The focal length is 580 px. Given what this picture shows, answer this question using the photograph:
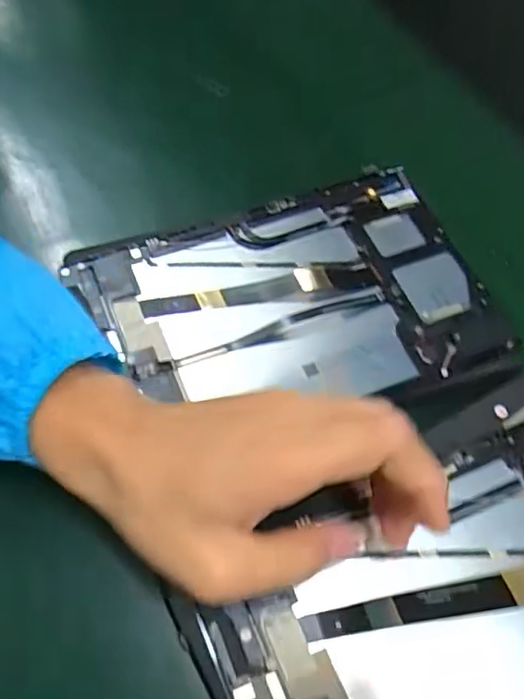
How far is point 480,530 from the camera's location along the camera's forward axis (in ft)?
0.979

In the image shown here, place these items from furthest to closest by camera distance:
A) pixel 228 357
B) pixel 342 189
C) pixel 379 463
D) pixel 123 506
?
pixel 342 189, pixel 228 357, pixel 123 506, pixel 379 463

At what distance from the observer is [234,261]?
0.366 m

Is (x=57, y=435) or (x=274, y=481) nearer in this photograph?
(x=274, y=481)

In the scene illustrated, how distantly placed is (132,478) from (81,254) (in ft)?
0.559

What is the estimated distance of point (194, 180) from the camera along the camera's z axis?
999 mm

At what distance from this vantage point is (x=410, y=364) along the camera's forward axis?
1.117 feet

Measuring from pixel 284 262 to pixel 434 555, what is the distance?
0.186 metres

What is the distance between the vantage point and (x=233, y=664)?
26.2 cm

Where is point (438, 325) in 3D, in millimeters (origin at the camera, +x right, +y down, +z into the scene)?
(103, -14, 351)

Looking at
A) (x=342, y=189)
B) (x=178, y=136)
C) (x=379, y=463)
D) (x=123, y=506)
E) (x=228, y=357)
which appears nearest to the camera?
(x=379, y=463)

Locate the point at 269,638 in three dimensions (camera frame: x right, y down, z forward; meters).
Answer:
(0.003, 0.133, 0.265)

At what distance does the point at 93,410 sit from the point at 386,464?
0.129 metres

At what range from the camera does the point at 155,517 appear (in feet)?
0.779

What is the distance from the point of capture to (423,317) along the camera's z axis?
34.9 centimetres

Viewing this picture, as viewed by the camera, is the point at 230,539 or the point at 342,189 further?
the point at 342,189

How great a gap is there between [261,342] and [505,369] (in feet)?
0.463

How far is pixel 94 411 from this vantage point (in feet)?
0.841

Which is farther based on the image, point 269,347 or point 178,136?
point 178,136

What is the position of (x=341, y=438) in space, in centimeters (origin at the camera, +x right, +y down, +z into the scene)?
(2.9, 3.3, 21.6)

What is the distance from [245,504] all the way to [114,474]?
62mm

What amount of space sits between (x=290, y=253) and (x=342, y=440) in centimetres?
18.0

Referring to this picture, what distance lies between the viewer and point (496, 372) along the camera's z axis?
1.135ft
